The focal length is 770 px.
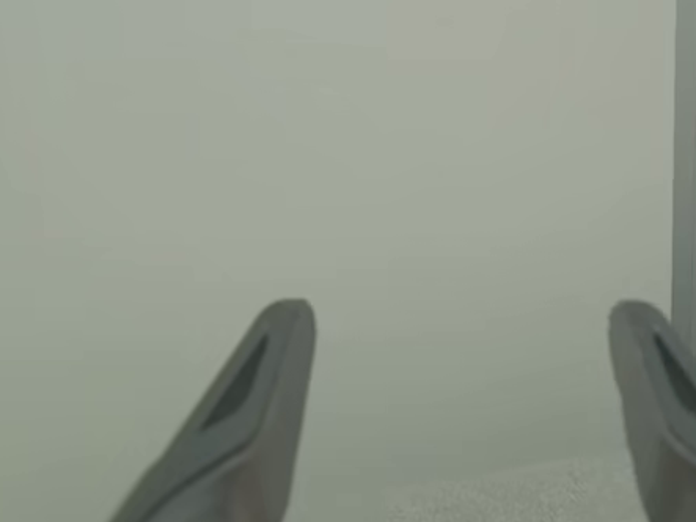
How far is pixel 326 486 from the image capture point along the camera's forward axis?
0.707 metres

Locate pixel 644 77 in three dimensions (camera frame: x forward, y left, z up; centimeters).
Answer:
(56.7, -22.8, 14.3)

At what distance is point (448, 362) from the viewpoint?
66.0cm

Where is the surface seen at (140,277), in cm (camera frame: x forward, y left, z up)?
(64.1, 15.8, -1.3)

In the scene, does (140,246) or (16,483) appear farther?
(16,483)

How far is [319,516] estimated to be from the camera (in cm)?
40.5

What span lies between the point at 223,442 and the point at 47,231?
58.7 cm

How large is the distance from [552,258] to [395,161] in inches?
6.03

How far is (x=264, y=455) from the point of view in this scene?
0.285ft

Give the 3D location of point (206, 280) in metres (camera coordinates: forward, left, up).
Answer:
(0.640, 0.108, -0.015)

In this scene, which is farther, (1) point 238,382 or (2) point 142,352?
(2) point 142,352

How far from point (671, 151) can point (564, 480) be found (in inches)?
12.66

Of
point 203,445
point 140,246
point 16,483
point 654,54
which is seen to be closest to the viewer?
point 203,445

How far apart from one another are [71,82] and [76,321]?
0.189 m

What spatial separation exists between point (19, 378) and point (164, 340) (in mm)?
121

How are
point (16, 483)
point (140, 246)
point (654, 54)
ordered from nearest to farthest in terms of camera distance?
1. point (654, 54)
2. point (140, 246)
3. point (16, 483)

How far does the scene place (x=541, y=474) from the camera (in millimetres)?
399

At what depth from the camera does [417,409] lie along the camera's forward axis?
0.677m

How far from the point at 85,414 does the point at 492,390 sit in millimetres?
342

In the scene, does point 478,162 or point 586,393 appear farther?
point 586,393

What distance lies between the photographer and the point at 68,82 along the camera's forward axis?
589mm

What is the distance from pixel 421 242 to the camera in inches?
24.51

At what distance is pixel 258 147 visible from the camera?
1.967ft
